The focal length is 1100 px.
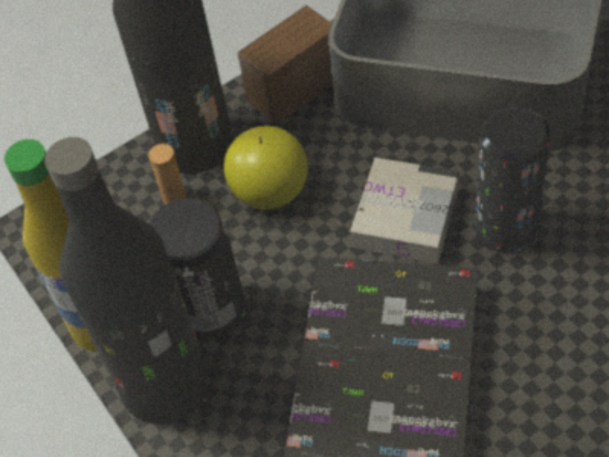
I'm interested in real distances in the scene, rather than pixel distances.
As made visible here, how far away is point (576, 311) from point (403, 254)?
0.150 meters

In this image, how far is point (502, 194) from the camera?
89.0 cm

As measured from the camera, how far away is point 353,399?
2.816 ft

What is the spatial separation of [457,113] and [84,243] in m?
0.420

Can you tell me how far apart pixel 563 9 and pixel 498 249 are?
0.271 m

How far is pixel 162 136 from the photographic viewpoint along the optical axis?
1.007m

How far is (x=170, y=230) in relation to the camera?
0.851 metres

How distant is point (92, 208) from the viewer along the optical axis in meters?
0.694

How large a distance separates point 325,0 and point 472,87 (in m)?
1.584

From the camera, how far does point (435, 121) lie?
102.3 centimetres

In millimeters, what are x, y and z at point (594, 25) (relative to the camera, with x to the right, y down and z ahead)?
(251, -177, 981)

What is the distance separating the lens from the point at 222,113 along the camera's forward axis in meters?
1.012

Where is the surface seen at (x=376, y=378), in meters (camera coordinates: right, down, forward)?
(0.056, 0.118, 0.868)

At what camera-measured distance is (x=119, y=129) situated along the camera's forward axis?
2.340m

